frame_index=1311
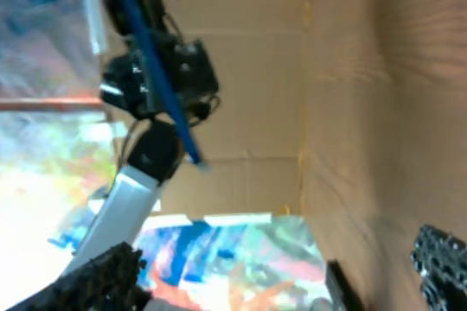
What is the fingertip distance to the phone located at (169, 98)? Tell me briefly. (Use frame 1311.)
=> The fingertips are 0.22 metres from the phone located at (169, 98).
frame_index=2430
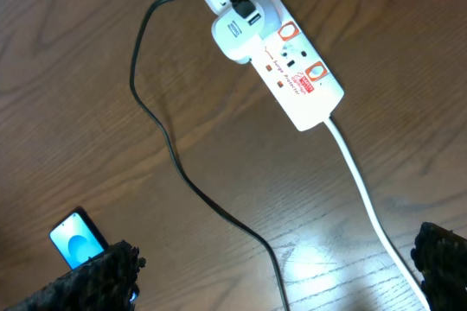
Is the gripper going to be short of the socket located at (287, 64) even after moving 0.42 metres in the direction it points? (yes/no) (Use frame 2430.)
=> No
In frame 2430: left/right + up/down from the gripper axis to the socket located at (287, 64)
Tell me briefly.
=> About 0.02 metres right and 0.03 metres up.
